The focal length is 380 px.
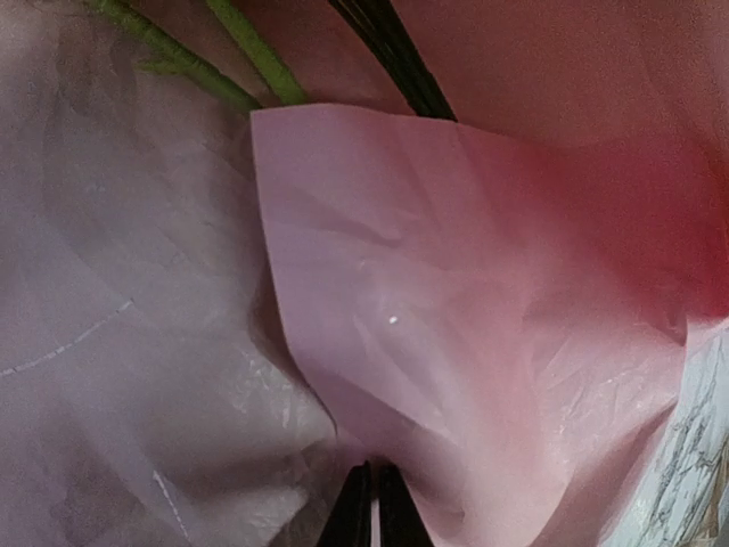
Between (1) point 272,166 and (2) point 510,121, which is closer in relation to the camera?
(1) point 272,166

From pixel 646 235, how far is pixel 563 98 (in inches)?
3.23

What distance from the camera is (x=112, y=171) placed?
80 mm

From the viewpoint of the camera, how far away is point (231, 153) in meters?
0.092

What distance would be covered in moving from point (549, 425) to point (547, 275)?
55mm

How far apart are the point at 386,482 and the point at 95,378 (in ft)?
0.241

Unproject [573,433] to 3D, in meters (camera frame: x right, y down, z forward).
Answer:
(0.079, 0.060, 0.128)

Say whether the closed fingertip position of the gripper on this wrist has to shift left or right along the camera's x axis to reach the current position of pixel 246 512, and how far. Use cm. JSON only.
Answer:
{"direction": "left", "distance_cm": 3.3}

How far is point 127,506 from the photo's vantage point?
71 mm

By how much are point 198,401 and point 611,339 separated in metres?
0.155

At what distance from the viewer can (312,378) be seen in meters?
0.093

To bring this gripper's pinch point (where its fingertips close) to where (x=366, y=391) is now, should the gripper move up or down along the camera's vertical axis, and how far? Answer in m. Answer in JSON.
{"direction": "up", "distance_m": 0.025}

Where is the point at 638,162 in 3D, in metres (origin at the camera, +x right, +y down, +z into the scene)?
(0.137, -0.061, 0.159)

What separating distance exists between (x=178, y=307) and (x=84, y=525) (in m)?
0.065

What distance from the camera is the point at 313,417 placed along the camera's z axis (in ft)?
0.301

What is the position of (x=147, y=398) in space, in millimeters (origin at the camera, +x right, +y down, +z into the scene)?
(-53, 28, 78)

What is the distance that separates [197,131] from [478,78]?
9.9 cm

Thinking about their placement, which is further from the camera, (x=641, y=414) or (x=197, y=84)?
(x=641, y=414)

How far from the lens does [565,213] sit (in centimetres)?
13.5

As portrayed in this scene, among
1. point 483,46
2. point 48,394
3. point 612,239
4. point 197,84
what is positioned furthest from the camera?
point 612,239

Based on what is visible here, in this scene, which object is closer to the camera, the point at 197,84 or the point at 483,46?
the point at 197,84

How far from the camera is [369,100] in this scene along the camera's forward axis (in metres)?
0.105

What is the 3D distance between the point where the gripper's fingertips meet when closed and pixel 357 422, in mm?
17

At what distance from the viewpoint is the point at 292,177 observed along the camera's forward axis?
0.311 feet

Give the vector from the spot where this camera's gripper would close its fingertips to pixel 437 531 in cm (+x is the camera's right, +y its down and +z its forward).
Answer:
(2.0, 2.5, 0.8)

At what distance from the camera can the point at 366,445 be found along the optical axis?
0.313 ft

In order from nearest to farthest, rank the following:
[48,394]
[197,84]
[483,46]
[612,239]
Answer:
1. [48,394]
2. [197,84]
3. [483,46]
4. [612,239]
